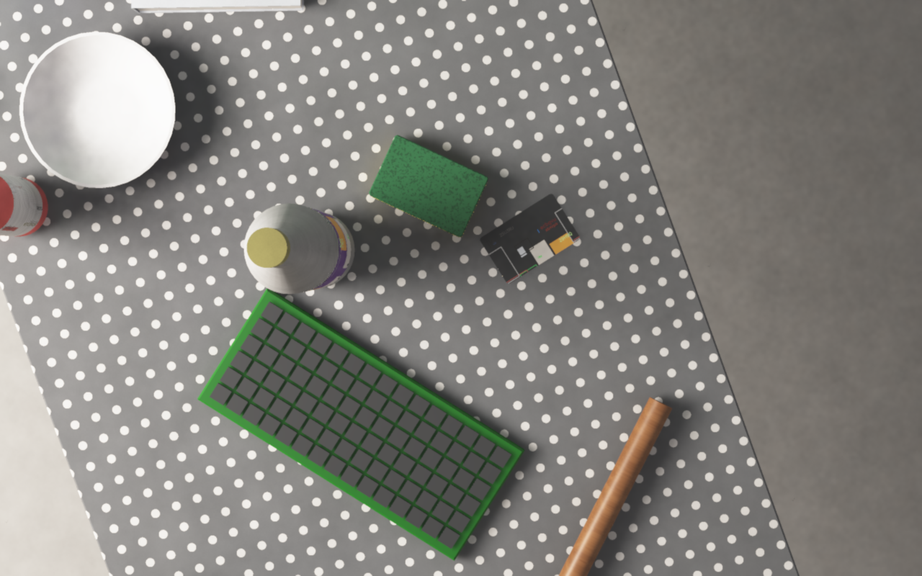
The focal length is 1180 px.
Question: How far away does the bowl seen at <97, 109> sit from the point where this was shot in m?
Answer: 1.168m

Question: How far away does the sponge seen at <428, 186> sit from the point where this was shot in m?
Answer: 1.149m

Question: How far away does the bottle seen at <297, 249> sit from the point where this was shot in m?
Answer: 0.929m

